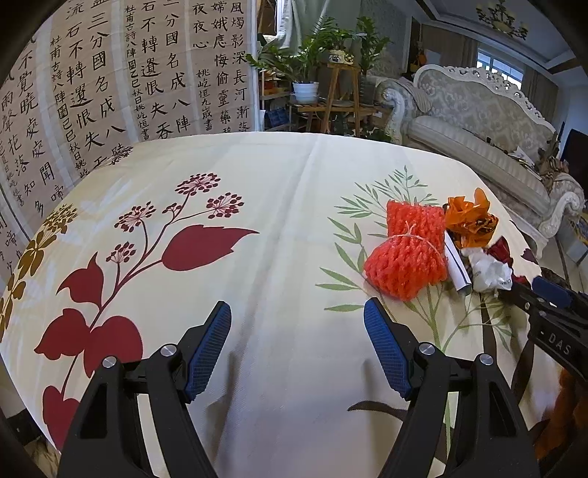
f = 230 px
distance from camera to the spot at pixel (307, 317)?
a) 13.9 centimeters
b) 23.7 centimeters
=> a)
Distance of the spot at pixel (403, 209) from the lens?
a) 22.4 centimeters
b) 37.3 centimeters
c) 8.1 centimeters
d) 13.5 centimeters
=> d)
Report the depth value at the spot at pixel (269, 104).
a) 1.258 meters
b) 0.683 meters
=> a)
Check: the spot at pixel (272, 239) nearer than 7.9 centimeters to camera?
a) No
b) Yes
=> a)
